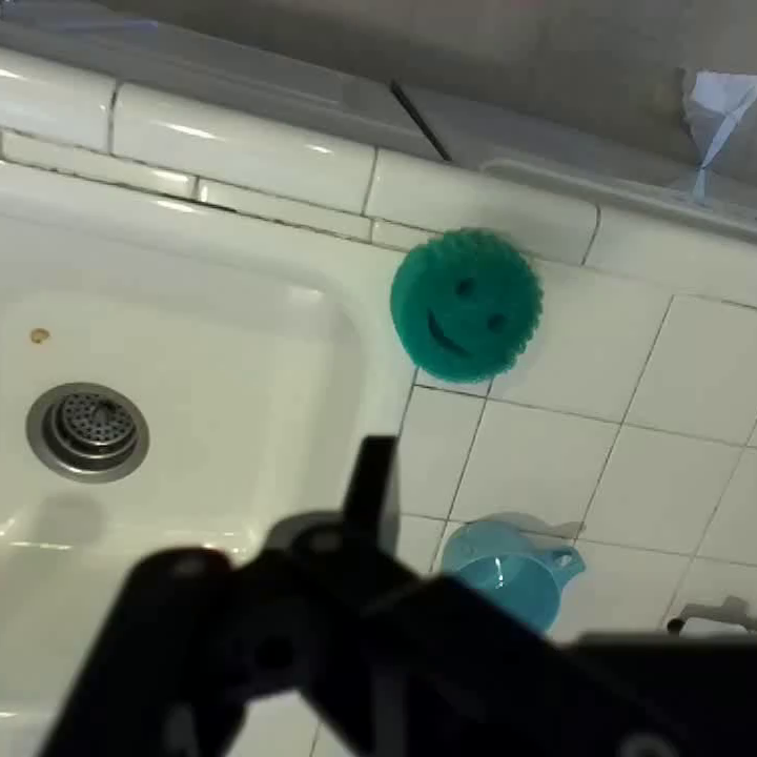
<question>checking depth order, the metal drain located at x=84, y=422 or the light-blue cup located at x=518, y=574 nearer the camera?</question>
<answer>The light-blue cup.</answer>
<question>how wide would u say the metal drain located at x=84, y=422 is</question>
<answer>111 mm.</answer>
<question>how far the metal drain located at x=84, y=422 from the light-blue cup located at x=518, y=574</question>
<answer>454 mm.</answer>
